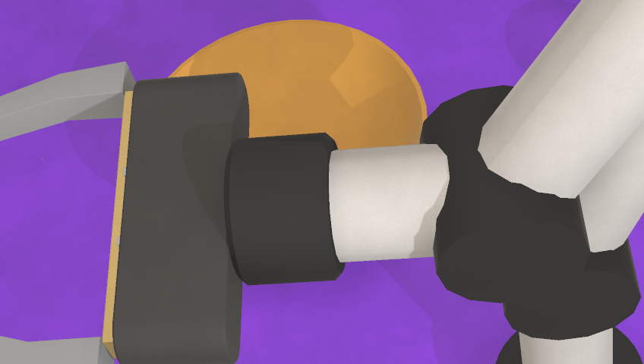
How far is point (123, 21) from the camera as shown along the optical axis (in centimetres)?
106.8

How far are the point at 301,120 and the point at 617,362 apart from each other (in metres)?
0.28

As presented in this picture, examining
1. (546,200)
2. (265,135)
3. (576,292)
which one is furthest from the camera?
(265,135)

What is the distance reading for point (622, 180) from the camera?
626mm

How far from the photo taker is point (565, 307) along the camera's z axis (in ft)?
2.25

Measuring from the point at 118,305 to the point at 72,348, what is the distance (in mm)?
26

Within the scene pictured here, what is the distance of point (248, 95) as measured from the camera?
988 mm

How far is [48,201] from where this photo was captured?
3.235 ft

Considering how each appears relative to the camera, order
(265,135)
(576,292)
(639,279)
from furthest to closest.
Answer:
(265,135), (639,279), (576,292)

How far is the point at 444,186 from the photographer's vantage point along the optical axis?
60.7cm

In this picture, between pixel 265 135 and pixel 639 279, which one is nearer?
pixel 639 279

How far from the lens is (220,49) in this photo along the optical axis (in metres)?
0.98

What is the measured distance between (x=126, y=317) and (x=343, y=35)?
40.0cm

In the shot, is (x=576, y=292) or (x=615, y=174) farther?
(x=576, y=292)

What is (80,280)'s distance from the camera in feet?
3.10

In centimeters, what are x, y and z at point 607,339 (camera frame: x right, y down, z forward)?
(14.5, 8.0, 75.6)

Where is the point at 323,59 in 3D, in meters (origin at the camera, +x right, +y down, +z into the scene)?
(0.001, -0.081, 0.980)

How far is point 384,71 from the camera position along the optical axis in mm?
955

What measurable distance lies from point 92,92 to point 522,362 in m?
0.28

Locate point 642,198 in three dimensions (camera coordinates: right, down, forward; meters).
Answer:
(0.137, 0.007, 0.640)

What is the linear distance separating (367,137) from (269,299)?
0.13m

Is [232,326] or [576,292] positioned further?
[576,292]

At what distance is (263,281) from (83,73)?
13.4 centimetres
